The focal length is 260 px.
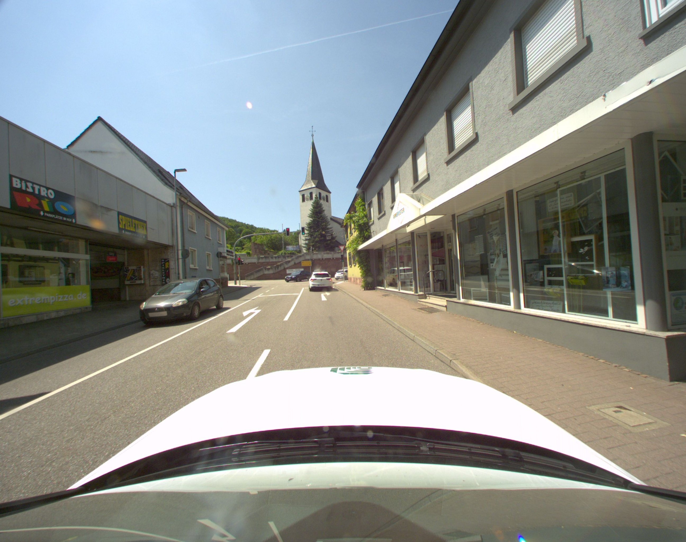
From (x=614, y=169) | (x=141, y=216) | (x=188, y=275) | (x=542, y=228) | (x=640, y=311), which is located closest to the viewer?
(x=640, y=311)

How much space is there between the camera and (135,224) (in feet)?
41.1

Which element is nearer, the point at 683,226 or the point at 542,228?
the point at 683,226

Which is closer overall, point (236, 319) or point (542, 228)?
point (542, 228)

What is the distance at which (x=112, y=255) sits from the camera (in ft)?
44.0

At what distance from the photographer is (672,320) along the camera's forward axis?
129 inches

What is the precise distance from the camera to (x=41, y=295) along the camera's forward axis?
9308mm

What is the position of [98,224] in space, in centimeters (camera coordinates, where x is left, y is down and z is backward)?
(998, -178, -1025)

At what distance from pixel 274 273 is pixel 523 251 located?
50.6m

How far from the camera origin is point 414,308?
8483 mm

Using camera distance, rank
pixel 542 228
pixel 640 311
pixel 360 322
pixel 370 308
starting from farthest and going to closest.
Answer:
pixel 370 308, pixel 360 322, pixel 542 228, pixel 640 311

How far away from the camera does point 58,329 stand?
26.3 feet

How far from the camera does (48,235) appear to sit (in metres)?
10.0

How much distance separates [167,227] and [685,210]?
64.7ft

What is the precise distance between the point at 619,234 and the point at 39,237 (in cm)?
1745

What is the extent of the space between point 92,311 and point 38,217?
16.0ft

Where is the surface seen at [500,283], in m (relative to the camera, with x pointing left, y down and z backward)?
(-3.92, 0.34, -6.58)

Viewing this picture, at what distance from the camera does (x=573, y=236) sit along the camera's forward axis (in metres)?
4.61

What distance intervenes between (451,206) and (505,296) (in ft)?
8.01

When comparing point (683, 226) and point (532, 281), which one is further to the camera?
point (532, 281)

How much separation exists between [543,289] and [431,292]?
197 inches

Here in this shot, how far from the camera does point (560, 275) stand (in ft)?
14.5

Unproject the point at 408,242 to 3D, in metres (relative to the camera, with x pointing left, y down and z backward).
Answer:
(-2.99, -1.32, -12.58)
